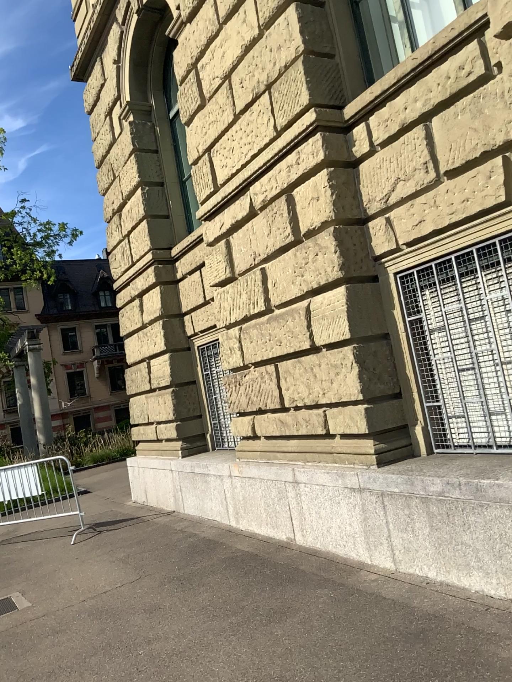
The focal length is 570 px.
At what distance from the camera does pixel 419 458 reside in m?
4.62

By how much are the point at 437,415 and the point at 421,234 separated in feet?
4.92

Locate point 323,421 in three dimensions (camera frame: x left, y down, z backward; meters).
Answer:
(-0.59, 0.76, -4.94)

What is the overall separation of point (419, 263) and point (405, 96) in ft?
4.25

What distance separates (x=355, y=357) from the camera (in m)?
4.75

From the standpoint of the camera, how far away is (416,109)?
429 centimetres

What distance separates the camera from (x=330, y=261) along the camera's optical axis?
4.91 meters

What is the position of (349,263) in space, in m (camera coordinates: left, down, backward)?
(-0.80, -0.59, -4.82)

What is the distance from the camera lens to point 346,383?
4.75 metres

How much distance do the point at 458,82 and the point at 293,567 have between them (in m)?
3.85

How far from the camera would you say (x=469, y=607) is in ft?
11.3

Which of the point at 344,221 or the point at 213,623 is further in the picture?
the point at 344,221

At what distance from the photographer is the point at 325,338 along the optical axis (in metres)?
4.85

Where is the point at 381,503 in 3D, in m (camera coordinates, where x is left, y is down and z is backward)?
(-0.96, 1.29, -4.32)

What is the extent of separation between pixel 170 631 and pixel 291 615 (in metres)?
0.81

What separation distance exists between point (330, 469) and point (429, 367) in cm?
120

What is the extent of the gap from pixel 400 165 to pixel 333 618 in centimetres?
333

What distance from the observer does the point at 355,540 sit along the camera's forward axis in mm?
4520

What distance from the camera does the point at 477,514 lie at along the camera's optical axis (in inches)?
140
